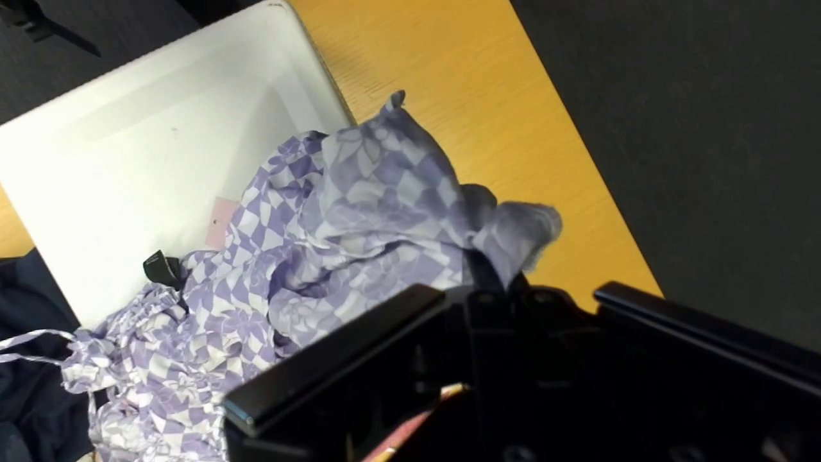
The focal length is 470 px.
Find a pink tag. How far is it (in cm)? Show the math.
Position in the image: (215, 228)
Edges: (212, 247), (228, 199)
Size in pixels = sqrt((228 - 212)**2 + (247 - 199)**2) = 51 px
True size ~ 4.2 cm
Distance = focal length * true size / size in pixels = 470 * 4.2 / 51 = 38.7 cm
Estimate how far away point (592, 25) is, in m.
1.30
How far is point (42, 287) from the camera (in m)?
0.46
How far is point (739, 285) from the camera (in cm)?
138.6
